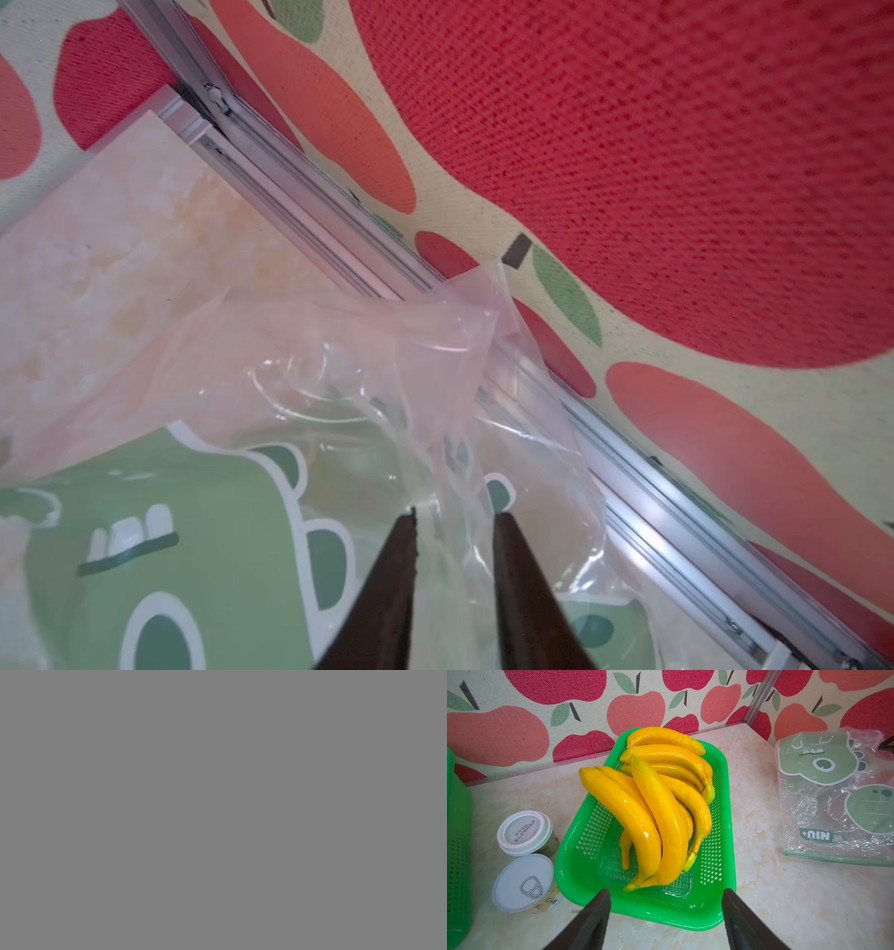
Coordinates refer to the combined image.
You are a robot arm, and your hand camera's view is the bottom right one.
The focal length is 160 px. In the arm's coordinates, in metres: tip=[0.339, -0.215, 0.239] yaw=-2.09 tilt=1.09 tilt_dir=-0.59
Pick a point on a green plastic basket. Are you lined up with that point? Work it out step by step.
Green plastic basket: pixel (729, 839)
Where the gripper would land, going straight down: (654, 911)
Offset right in the picture: about 0.123 m
Offset up in the picture: about 0.100 m
Picture right, in the arm's axes = (cos(yaw), sin(yaw)) = (cos(-2.09), sin(-2.09)) = (-0.496, -0.868)
Picture up, in the arm's axes = (-sin(yaw), cos(yaw)) = (0.868, -0.496)
Move = offset right * picture right + offset up * picture up = 0.123 * (-0.496, -0.868) + 0.100 * (0.868, -0.496) = (0.026, -0.156) m
Target = tip + move = (0.339, -0.215) + (0.026, -0.156) = (0.365, -0.371) m
Length of the move = sqrt(0.026^2 + (-0.156)^2) = 0.158 m
Lined up (within 0.02 m)? 0.158 >= 0.02, so no
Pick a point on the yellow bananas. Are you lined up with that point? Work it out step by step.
Yellow bananas: pixel (641, 815)
Where the gripper would land, going straight down: (654, 911)
Offset right in the picture: about -0.027 m
Offset up in the picture: about 0.091 m
Picture right, in the arm's axes = (cos(yaw), sin(yaw)) = (cos(-2.09), sin(-2.09)) = (-0.496, -0.868)
Picture up, in the arm's axes = (-sin(yaw), cos(yaw)) = (0.868, -0.496)
Move = offset right * picture right + offset up * picture up = -0.027 * (-0.496, -0.868) + 0.091 * (0.868, -0.496) = (0.092, -0.022) m
Target = tip + move = (0.339, -0.215) + (0.092, -0.022) = (0.431, -0.237) m
Length of the move = sqrt(0.092^2 + (-0.022)^2) = 0.095 m
Lined up (within 0.02 m)? 0.095 >= 0.02, so no
